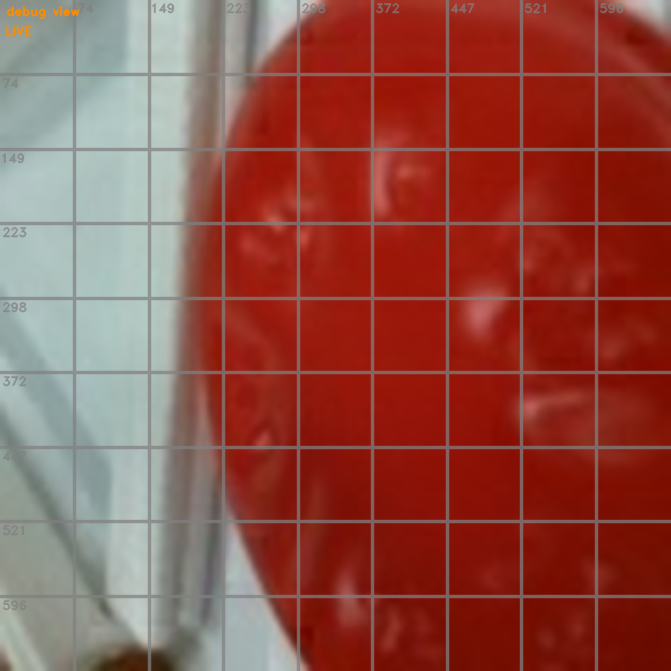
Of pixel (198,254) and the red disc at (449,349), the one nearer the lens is the red disc at (449,349).
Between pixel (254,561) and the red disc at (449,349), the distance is 4.1 cm.
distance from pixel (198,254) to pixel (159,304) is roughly 0.7 cm
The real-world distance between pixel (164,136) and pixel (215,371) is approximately 2.4 cm.
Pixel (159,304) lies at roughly 9.1 cm from the camera.
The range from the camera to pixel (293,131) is 7.1 cm.
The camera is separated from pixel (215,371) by 8.9 cm.
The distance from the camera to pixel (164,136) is 8.6 cm.
